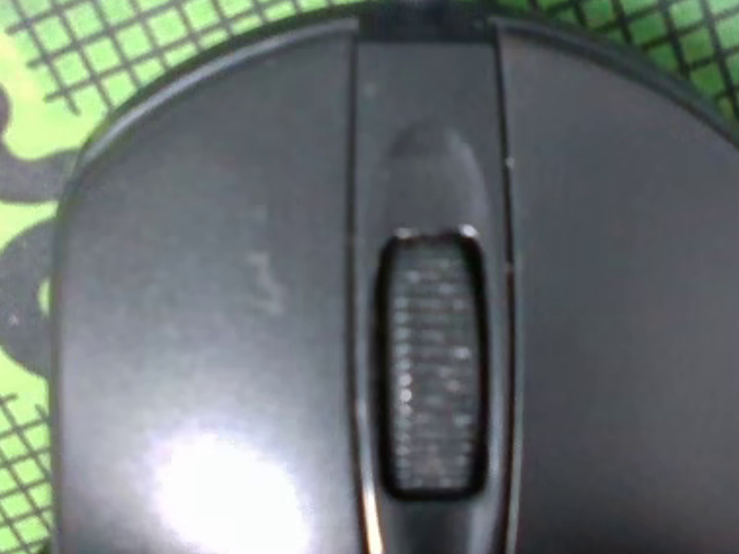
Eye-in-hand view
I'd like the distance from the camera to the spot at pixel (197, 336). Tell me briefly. In camera coordinates, the spot at pixel (197, 336) has a depth of 9.1 centimeters.
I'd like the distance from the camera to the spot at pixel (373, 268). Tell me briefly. In camera coordinates, the spot at pixel (373, 268) has a depth of 9.0 centimeters.
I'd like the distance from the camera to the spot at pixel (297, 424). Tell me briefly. In camera coordinates, the spot at pixel (297, 424) has a depth of 9.1 centimeters.
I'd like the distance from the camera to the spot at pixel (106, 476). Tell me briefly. In camera coordinates, the spot at pixel (106, 476) has a depth of 9.2 centimeters.
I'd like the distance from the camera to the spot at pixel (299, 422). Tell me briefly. In camera coordinates, the spot at pixel (299, 422) has a depth of 9.1 centimeters.
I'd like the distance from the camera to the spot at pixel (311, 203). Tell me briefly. In camera coordinates, the spot at pixel (311, 203) has a depth of 9.0 centimeters.
